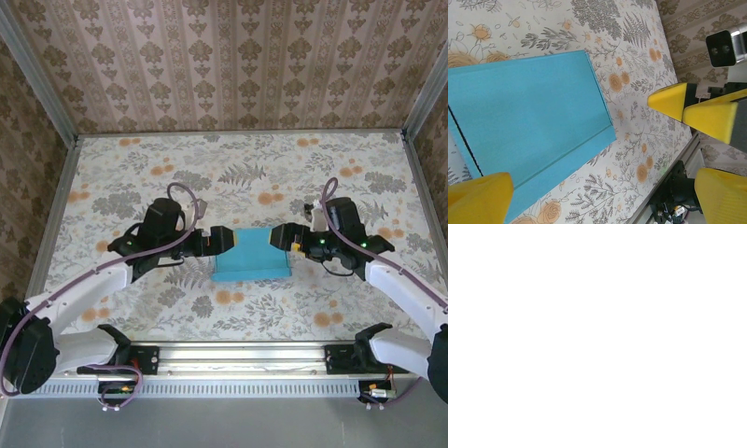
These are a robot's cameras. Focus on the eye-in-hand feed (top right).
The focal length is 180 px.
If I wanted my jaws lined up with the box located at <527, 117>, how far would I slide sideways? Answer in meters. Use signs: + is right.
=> -0.083
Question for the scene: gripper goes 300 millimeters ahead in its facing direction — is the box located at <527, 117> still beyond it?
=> No
